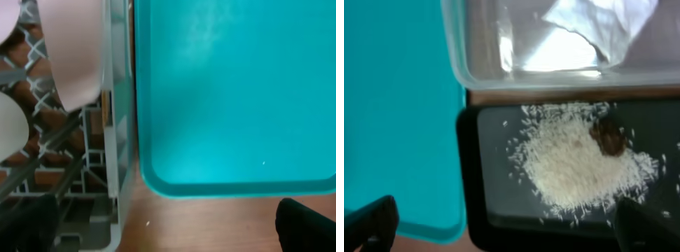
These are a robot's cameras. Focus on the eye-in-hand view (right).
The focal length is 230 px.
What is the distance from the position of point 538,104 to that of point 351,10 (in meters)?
0.28

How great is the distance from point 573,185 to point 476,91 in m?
0.17

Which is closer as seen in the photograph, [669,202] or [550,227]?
[669,202]

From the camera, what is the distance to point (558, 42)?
0.25 m

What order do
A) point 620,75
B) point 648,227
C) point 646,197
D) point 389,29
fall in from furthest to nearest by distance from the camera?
point 389,29, point 646,197, point 620,75, point 648,227

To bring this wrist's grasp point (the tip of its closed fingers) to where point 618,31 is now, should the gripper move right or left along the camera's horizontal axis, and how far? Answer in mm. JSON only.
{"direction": "right", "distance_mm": 95}

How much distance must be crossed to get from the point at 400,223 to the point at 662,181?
369mm

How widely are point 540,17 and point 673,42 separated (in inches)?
5.25

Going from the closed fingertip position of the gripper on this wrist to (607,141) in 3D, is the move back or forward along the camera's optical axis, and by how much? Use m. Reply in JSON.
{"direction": "forward", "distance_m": 0.143}

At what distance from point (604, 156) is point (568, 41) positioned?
13.4 centimetres

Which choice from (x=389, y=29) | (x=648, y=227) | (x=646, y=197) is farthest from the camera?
(x=389, y=29)

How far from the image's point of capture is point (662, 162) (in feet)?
0.83

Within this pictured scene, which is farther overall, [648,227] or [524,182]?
[524,182]

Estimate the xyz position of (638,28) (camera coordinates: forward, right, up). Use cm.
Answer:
(20.6, 11.4, 8.7)

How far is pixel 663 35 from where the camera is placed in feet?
0.74

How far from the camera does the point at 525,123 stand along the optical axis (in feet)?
0.91

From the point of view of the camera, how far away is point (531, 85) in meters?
0.26

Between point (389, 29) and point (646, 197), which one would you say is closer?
point (646, 197)

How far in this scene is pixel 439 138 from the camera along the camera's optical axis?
309mm

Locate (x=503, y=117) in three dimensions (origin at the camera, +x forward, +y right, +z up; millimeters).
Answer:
(283, -11, 10)

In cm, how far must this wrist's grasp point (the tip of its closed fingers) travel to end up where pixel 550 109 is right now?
18.7

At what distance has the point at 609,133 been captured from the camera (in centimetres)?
23.8

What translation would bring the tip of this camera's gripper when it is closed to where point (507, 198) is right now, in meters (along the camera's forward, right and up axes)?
(0.210, -0.002, -0.063)

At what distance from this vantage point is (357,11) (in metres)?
0.30

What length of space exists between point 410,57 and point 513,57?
0.14 metres

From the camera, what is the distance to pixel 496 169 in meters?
0.30

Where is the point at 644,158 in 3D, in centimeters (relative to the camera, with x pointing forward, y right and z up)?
(25.5, 14.7, -3.6)
